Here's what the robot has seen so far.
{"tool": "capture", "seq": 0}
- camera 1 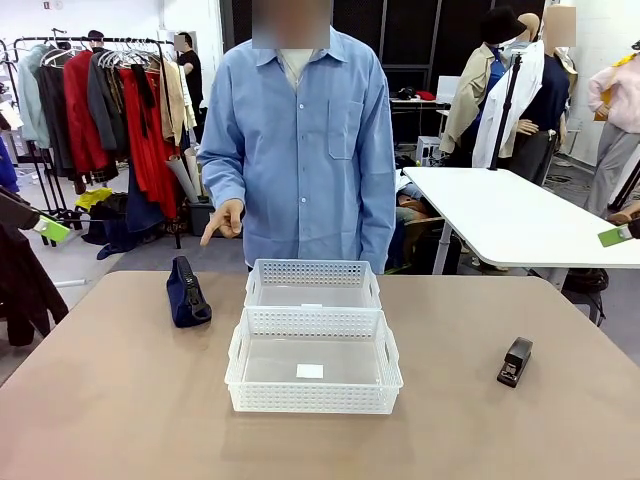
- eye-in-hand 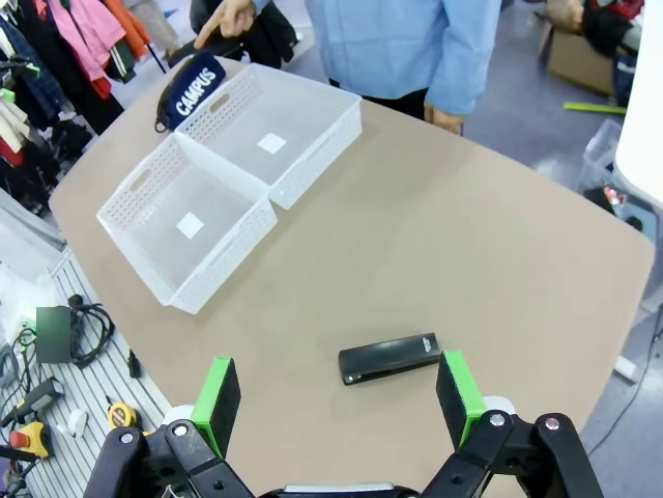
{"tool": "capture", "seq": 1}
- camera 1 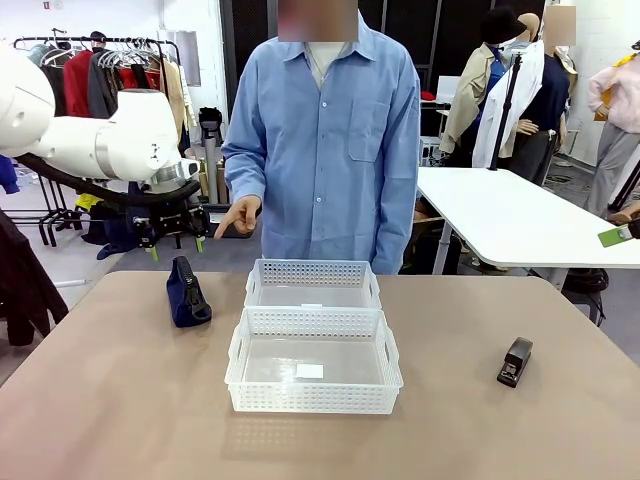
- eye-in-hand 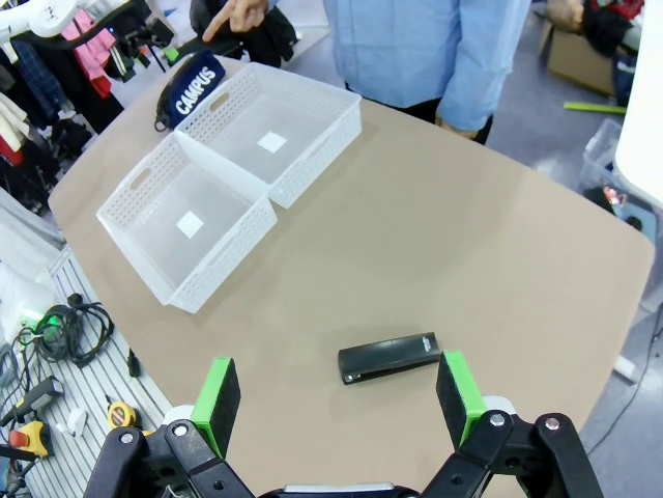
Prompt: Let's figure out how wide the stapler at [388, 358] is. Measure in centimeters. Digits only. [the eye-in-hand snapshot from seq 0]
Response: 3.8

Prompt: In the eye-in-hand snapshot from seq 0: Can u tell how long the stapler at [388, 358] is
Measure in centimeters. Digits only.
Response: 11.3

